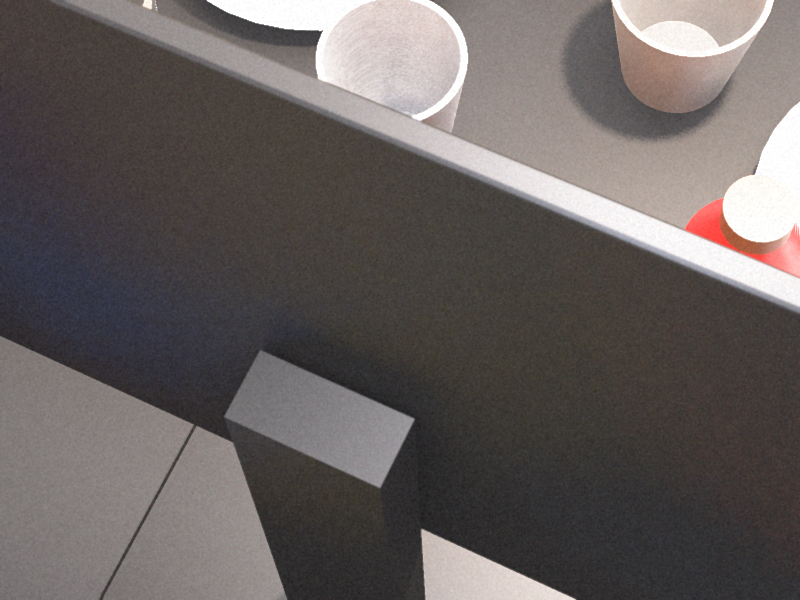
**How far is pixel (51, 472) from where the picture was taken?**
0.887 m

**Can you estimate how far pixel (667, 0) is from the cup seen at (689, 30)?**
0.022 m

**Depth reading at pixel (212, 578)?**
0.856 m

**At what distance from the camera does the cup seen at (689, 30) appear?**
0.965 m

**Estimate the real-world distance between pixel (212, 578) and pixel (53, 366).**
0.135 m

